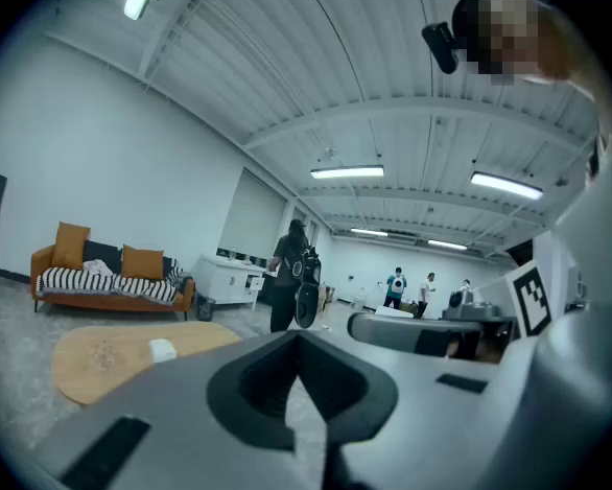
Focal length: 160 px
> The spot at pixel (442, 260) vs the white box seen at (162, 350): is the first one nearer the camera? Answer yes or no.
No.
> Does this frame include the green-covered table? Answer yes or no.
No.
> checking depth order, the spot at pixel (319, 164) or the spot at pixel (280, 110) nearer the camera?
spot at pixel (280, 110)
